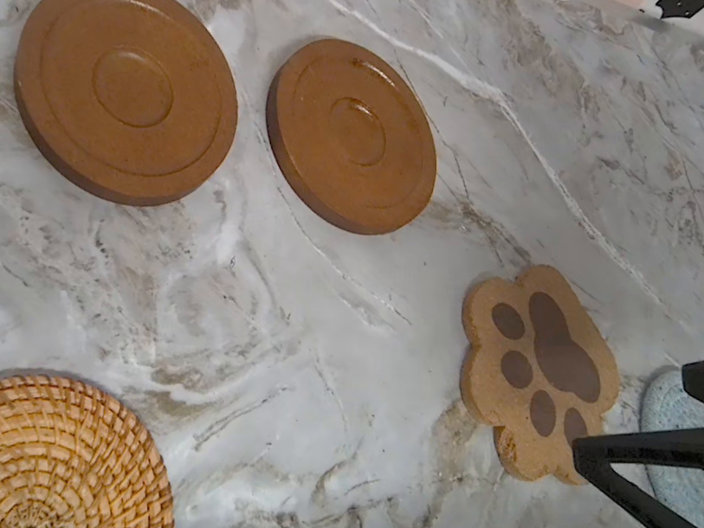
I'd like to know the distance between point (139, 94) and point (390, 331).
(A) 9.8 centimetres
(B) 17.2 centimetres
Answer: (B) 17.2 centimetres
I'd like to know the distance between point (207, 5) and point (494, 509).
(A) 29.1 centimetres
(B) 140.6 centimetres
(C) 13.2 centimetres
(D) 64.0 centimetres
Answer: (A) 29.1 centimetres
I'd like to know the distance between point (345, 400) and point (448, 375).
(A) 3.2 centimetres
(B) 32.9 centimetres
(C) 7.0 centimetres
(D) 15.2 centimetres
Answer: (C) 7.0 centimetres
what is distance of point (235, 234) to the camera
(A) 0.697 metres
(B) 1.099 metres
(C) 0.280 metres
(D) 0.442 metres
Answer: (C) 0.280 metres
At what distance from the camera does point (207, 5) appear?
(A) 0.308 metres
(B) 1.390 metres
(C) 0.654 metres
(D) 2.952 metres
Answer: (A) 0.308 metres
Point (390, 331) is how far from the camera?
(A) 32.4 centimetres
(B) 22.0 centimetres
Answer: (A) 32.4 centimetres
